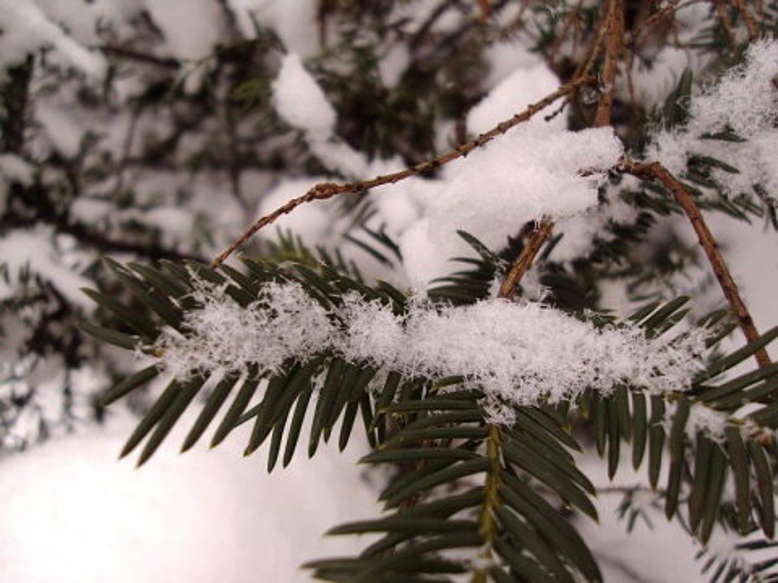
distance from camera to the evergreen branch at x=402, y=174?
A) 28.1 cm B) 17.8 cm C) 44.4 cm
B

How far does the camera sit from the clump of fresh snow at x=433, y=342?
A) 17.8 cm B) 37.3 cm C) 8.5 cm
A

